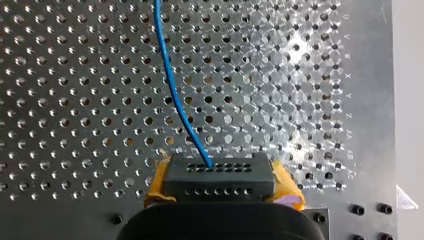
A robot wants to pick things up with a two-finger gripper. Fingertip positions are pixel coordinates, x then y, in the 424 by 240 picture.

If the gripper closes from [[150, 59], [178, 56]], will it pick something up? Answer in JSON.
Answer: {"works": true}

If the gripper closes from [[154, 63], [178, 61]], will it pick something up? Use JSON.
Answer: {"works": true}

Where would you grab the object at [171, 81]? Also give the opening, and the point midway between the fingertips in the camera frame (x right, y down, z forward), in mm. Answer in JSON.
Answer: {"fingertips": [[145, 25], [200, 154]], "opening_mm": 87, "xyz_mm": [-25, -24, 188]}

